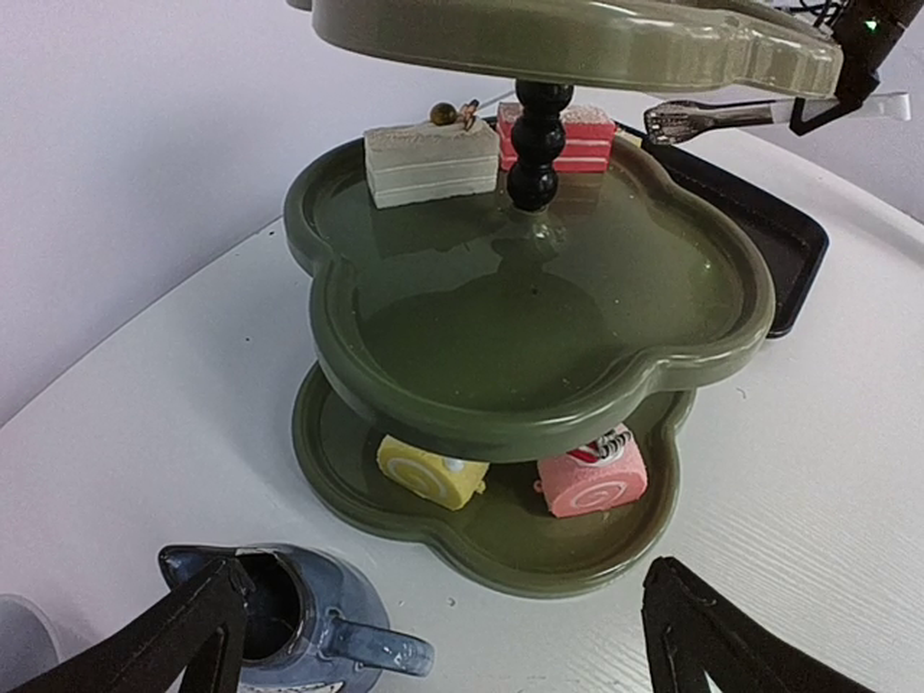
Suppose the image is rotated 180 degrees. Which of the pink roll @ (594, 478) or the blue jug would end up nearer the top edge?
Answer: The blue jug
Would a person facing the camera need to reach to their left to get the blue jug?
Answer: No
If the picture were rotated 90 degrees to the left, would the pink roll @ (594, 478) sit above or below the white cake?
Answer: Above
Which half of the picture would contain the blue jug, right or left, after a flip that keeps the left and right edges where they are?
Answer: Left
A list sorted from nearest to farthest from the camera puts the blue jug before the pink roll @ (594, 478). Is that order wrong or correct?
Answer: Correct
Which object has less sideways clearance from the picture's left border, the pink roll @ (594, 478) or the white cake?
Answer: The white cake
